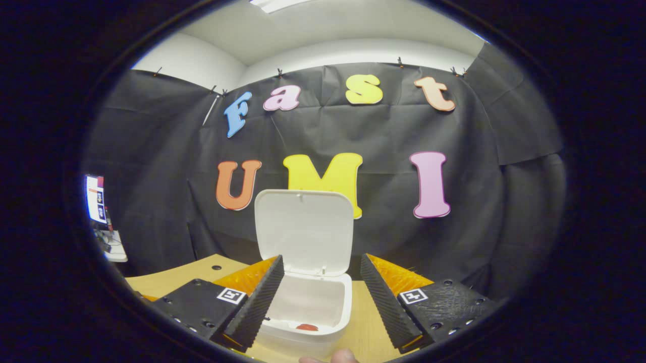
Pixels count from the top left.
the spot at pixel (316,248)/the spot at pixel (338,186) farther from lens:
The spot at pixel (338,186).
the spot at pixel (272,228)/the spot at pixel (239,132) farther from lens:
The spot at pixel (239,132).
the spot at pixel (362,148)/the spot at pixel (312,65) farther from lens:
The spot at pixel (312,65).
lens-to-spot at pixel (276,186) distance:
71.8 centimeters.
distance between the spot at pixel (312,65) and the spot at pixel (362,148):
79.5 centimeters.
the spot at pixel (239,132) / the spot at pixel (276,186) distance:
47.1 centimeters.
